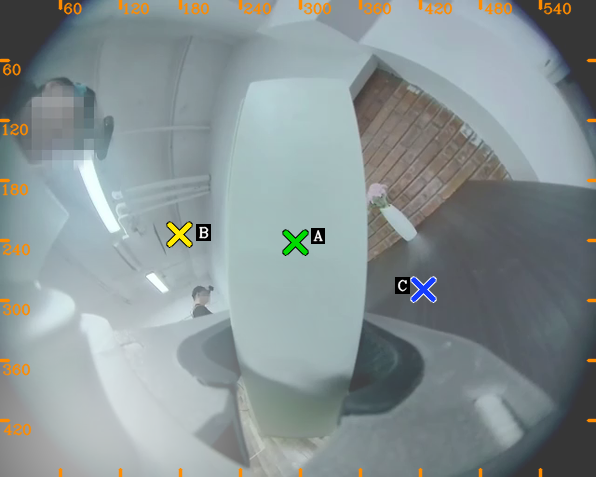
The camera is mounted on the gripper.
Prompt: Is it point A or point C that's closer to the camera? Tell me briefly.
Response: That would be point A.

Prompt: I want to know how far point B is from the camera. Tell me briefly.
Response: The depth is 2.48 meters.

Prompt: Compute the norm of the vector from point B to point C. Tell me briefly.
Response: approx 3.60 meters

